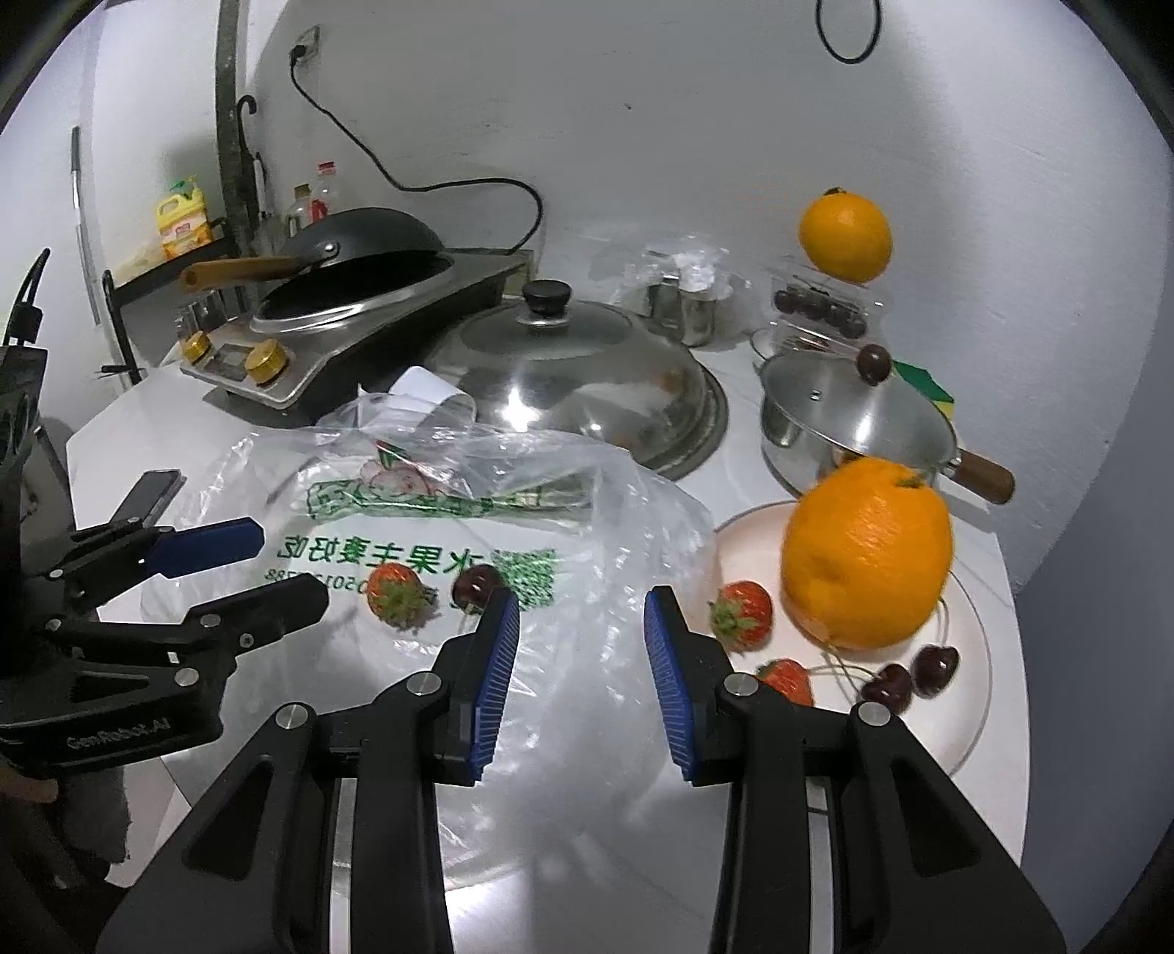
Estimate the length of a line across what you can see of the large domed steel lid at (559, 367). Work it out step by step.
True span: about 25.9 cm
Edge pixels: (445, 334), (727, 416)
Span in pixels = sqrt((727 - 445)^2 + (416 - 334)^2) = 294 px
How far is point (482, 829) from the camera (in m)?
0.14
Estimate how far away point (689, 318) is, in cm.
49.0
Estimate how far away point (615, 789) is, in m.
0.16
